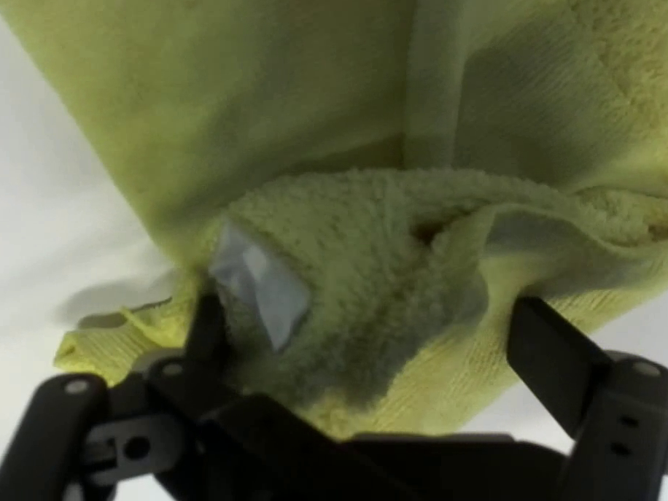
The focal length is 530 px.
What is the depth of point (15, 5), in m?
0.131
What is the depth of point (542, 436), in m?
0.213
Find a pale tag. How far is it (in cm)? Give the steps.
Position in the image: (269, 290)
Opposite edges: (223, 235), (295, 325)
Span in pixels = √((295 − 223)² + (325 − 235)²) = 115 px
True span ≈ 3.1 cm
Distance from the camera = focal length × true span ÷ span in pixels = 530 × 3.1 ÷ 115 = 14.3 cm
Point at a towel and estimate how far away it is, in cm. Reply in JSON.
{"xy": [266, 86], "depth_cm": 13.9}
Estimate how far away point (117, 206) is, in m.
0.169
